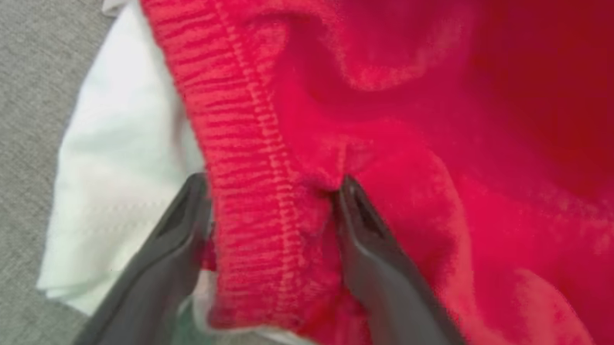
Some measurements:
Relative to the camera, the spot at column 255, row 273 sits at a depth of 9.0 cm.
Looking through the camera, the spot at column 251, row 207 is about 9.0 cm away.
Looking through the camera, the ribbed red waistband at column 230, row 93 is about 8.9 cm away.
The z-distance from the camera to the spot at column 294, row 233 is 9.2 cm.
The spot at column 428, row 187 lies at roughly 10.5 cm from the camera.
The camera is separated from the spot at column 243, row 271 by 8.9 cm.
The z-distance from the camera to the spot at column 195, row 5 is 8.6 cm.
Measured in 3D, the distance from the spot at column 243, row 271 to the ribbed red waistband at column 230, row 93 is 4.3 cm.
